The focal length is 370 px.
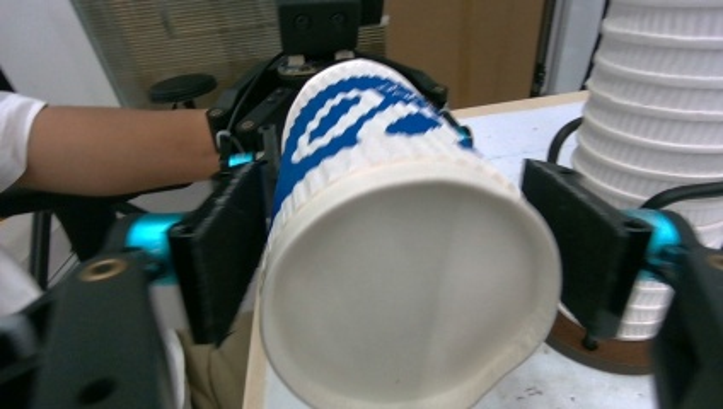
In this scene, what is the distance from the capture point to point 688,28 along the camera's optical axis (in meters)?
0.142

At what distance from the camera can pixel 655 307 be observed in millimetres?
209

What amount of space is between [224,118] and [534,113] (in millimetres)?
521

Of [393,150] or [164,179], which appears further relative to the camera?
[164,179]

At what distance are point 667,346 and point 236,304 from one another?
8.4 centimetres

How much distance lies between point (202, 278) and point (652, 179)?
7.68 inches

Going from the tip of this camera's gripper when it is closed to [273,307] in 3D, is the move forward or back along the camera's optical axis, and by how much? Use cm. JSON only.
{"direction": "back", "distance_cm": 4.0}

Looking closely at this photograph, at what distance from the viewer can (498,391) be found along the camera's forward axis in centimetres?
22.0

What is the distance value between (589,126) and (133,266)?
0.212 meters

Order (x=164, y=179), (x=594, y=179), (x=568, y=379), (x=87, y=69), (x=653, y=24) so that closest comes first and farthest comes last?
(x=653, y=24)
(x=594, y=179)
(x=568, y=379)
(x=164, y=179)
(x=87, y=69)

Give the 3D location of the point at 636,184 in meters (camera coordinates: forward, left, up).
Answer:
(0.176, -0.132, 0.009)

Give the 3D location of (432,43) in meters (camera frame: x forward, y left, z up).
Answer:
(1.797, -0.344, 0.780)

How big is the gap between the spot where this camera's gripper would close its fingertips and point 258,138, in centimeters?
7.5

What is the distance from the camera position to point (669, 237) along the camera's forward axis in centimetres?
7.0

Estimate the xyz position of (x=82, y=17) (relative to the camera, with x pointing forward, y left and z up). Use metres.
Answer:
(1.691, 1.281, 0.856)

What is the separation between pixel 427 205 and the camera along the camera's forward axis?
0.069 meters

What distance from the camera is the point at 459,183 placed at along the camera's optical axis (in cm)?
6.5

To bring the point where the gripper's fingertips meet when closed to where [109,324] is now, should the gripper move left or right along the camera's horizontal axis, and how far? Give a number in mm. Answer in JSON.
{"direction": "left", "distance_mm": 45}

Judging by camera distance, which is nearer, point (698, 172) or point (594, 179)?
point (698, 172)

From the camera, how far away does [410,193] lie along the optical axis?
0.066m

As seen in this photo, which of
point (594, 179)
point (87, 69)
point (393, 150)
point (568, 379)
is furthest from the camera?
point (87, 69)

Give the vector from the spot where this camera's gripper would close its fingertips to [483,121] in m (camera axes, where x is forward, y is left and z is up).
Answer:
(0.438, -0.172, 0.128)

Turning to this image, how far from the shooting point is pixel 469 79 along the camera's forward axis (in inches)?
74.50

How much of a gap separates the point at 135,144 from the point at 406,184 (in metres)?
0.355

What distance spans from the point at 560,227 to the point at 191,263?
0.256 feet

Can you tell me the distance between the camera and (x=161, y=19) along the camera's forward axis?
1.741m
